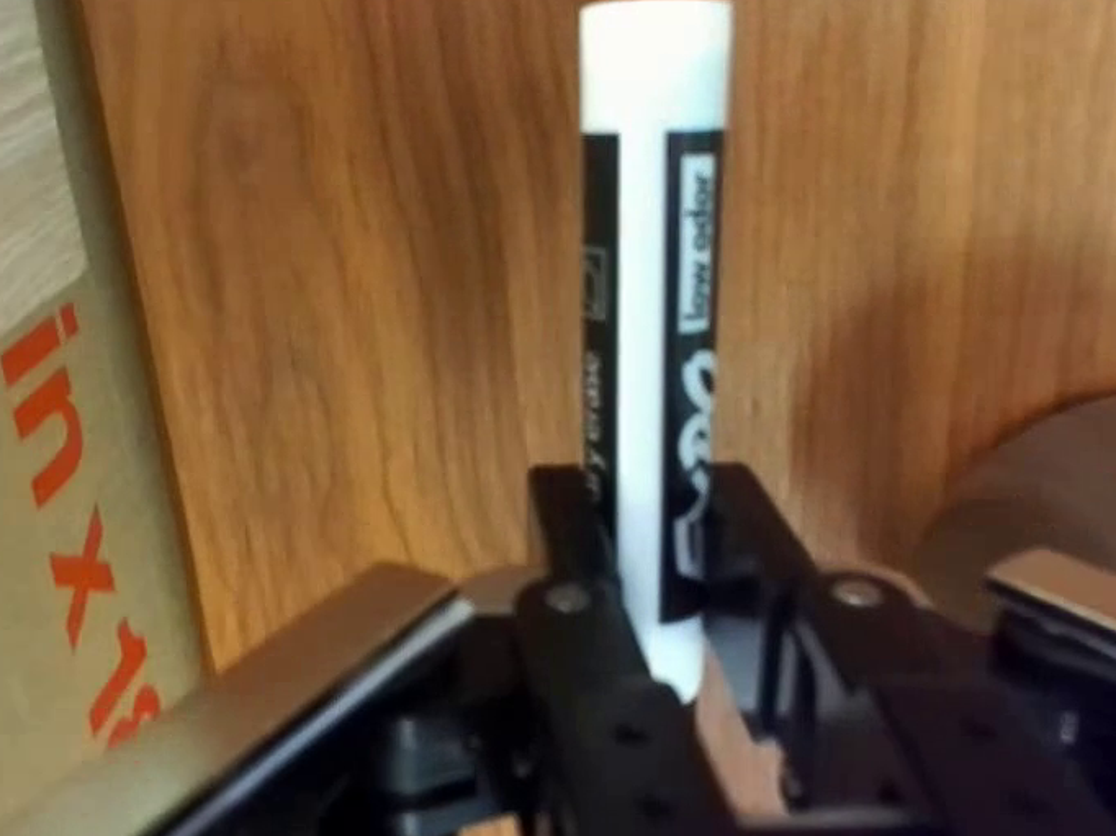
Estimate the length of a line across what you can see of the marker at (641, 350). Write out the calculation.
True size: about 1.7 cm
Opposite edges: (583, 350), (714, 350)
Size in pixels = 714 - 583 = 131 px
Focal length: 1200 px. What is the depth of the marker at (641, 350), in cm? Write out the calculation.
Depth = focal length * true size / size in pixels = 1200 * 1.7 / 131 = 15.6 cm
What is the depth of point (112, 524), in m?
0.256
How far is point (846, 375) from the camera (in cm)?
24.5
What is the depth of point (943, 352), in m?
0.240
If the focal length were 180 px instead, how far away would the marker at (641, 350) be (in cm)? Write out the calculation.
Depth = focal length * true size / size in pixels = 180 * 1.7 / 131 = 2.3 cm
